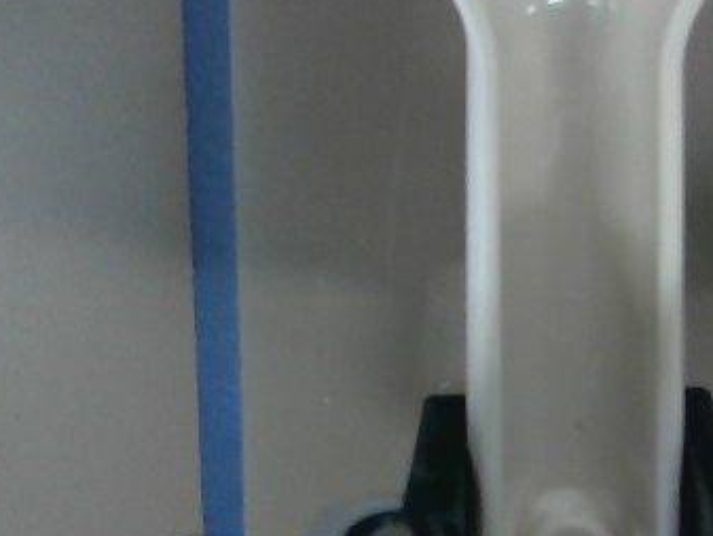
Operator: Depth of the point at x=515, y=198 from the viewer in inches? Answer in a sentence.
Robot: It's about 5.9 inches away.
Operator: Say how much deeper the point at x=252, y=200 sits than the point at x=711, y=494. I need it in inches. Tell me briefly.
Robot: Just about 3.8 inches.
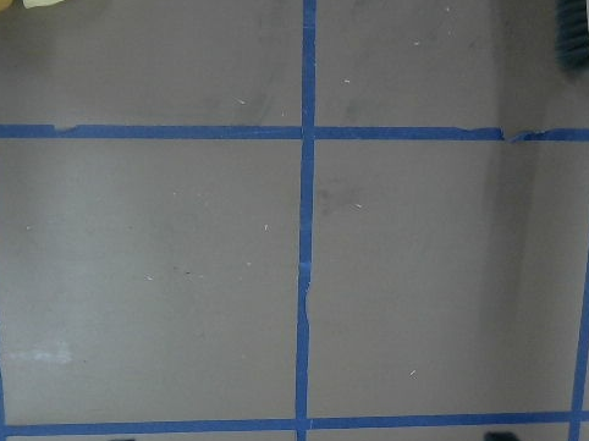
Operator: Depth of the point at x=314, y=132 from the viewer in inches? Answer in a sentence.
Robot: It's about 17.2 inches away.
